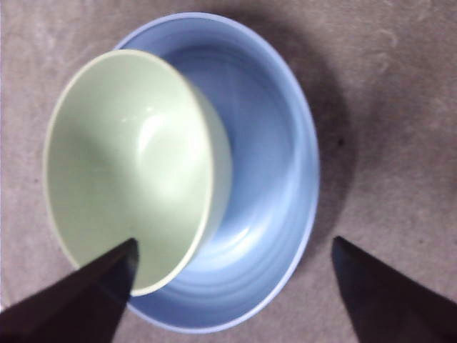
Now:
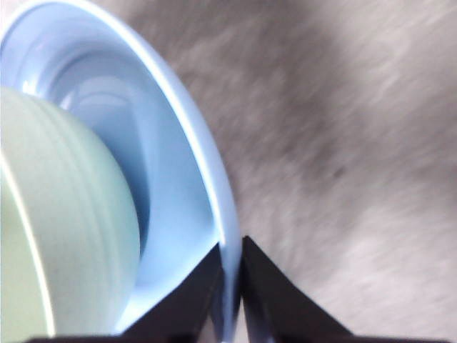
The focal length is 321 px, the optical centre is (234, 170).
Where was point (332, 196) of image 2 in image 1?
[331, 162]
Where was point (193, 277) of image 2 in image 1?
on the gripper
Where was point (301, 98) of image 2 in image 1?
[307, 85]
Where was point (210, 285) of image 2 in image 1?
on the gripper
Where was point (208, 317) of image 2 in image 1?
on the gripper
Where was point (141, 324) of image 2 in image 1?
on the gripper
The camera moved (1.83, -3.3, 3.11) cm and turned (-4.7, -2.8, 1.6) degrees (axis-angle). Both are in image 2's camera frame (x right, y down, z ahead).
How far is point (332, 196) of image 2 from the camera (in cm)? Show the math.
Same point in image 1: (331, 162)
Lens distortion: small
Without the rotation = (331, 162) rotated by (4.7, 2.8, -1.6) degrees = (348, 132)
Parallax in y = 132 − 196 = -64 px
Pixels from centre = 132 − 170 = -38 px
Depth = (focal length × move down − pixels from centre × move ahead) ÷ parallax = (321 × (-3.3) − (-38) × 3.11) ÷ (-64) = (-1059.3 − (-118.18)) ÷ (-64) = -941.12 ÷ (-64) = 14.7 cm
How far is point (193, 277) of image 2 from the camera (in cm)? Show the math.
Same point in image 1: it moves with the camera, so can't triangulate
Estimated depth ≈ 9.1 cm
